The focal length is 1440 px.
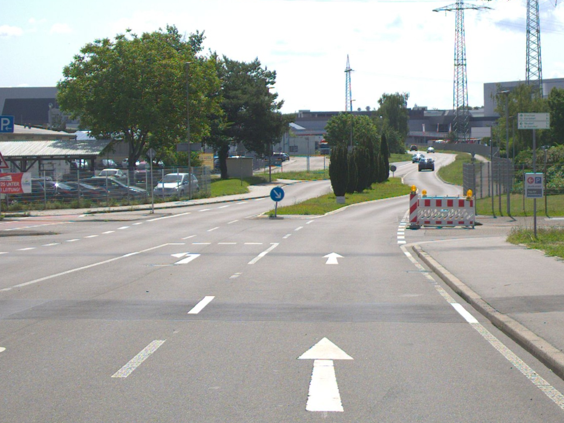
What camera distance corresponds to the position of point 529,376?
39.7ft

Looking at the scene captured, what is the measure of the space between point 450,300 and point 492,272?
4584mm

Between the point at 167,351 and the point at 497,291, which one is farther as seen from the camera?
the point at 497,291

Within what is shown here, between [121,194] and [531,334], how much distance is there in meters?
63.5

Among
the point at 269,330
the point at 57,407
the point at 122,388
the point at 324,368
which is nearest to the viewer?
the point at 57,407

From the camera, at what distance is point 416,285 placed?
2318 cm

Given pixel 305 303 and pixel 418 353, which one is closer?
pixel 418 353

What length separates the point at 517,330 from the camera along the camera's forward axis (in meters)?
15.5

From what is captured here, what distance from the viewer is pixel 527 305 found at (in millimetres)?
17874

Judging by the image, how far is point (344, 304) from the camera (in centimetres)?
1916

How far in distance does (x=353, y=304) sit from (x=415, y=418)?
9358 millimetres

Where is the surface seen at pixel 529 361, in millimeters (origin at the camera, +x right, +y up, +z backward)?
(2277, -1367, -13204)

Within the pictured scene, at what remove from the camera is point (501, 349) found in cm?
1403

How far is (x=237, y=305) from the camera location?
18896 millimetres

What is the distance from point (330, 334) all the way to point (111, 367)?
11.4 ft

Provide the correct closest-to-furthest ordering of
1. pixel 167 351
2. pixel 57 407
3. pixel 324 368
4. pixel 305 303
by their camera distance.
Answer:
pixel 57 407 → pixel 324 368 → pixel 167 351 → pixel 305 303

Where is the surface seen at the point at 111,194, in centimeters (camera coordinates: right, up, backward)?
(-901, 89, -7637)

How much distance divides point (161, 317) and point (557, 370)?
6025mm

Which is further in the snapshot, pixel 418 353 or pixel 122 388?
pixel 418 353

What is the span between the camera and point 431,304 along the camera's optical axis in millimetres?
19537

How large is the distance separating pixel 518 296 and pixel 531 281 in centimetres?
273

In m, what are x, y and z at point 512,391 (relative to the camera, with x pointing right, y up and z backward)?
(1.80, -1.39, -11.17)

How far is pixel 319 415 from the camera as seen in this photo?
9.96m
